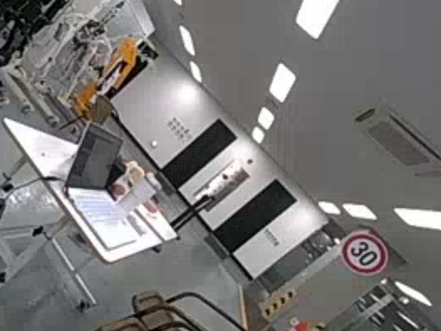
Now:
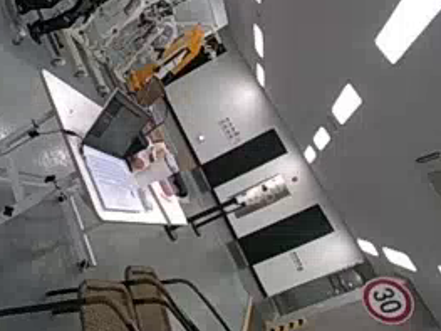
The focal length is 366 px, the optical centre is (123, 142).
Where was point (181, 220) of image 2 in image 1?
[172, 234]
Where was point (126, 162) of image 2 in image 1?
[108, 192]
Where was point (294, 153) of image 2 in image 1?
[243, 137]
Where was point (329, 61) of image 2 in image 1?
[257, 46]
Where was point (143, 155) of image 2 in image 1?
[122, 180]
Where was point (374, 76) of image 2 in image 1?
[302, 52]
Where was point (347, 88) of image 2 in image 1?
[280, 67]
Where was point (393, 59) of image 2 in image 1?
[315, 35]
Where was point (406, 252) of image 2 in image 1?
[364, 204]
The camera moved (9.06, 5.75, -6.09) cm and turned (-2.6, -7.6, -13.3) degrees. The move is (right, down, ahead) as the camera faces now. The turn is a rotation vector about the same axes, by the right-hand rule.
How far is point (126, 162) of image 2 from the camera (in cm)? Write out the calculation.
Same point in image 1: (108, 192)
Lens distortion: small
With the camera's turn undone = (108, 192) rotated by (2.6, 7.6, 13.3) degrees = (147, 176)
Parallax in x = 147 - 126 = 21 px
Pixels from centre = 147 - 123 = 24 px
Depth = (focal length × move right - pixels from centre × move ahead) / parallax = (366 × 9.06 - 24 × (-6.09)) / 21 = (3315.96 - (-146.16)) / 21 = 3462.12 / 21 = 164.9 cm
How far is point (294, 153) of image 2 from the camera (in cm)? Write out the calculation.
Same point in image 1: (243, 137)
Lens distortion: small
With the camera's turn undone = (243, 137) rotated by (2.6, 7.6, 13.3) degrees = (299, 155)
Parallax in x = 299 - 294 = 5 px, too small to triangulate
Depth ≈ 797.6 cm
